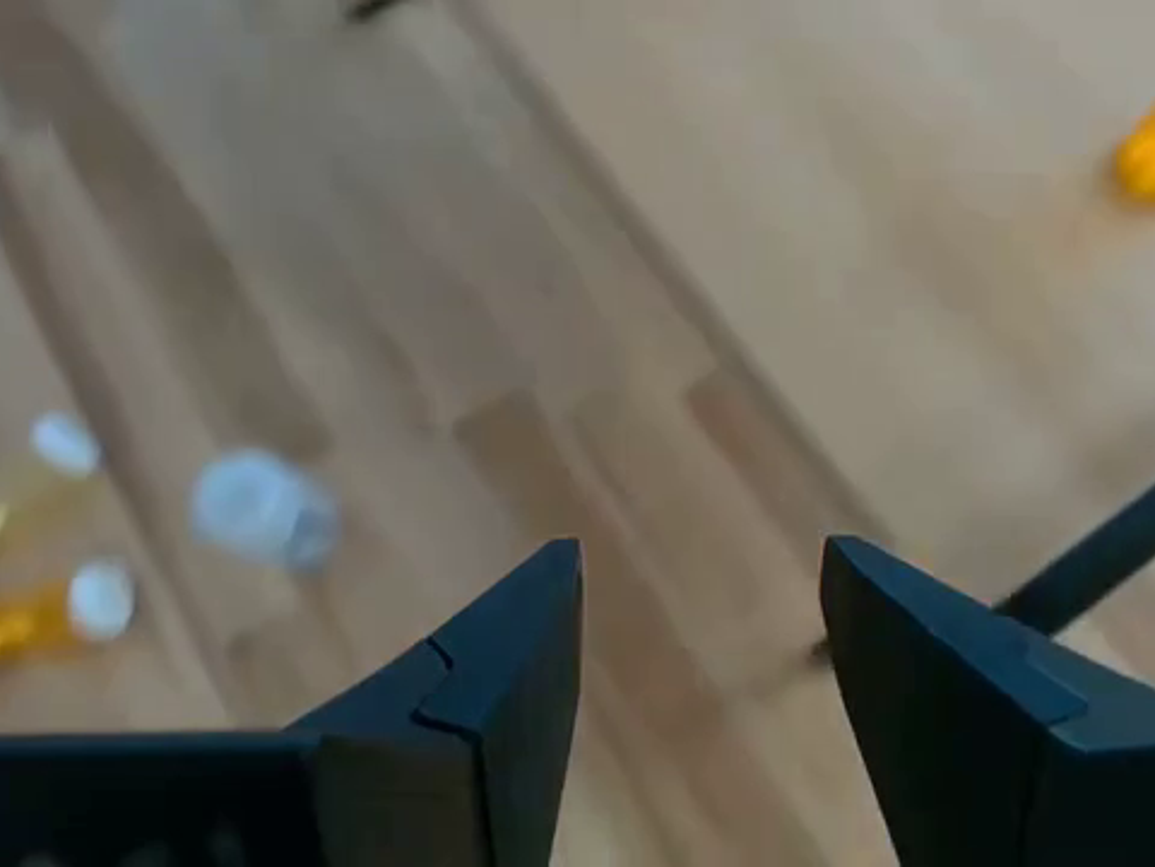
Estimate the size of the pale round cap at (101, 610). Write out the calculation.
Actual size ≈ 3.0 cm
Endpoints: (101, 562), (101, 639)
Apparent size = 639 − 562 = 77 px
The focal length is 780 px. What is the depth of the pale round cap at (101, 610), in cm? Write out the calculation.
Depth = focal length × actual size / apparent size = 780 × 3.0 / 77 = 30.4 cm
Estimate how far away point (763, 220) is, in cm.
20.8
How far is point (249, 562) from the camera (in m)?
0.319
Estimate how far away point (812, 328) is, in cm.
19.9
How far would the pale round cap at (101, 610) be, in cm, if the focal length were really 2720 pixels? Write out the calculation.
Depth = focal length × actual size / apparent size = 2720 × 3.0 / 77 = 106.0 cm
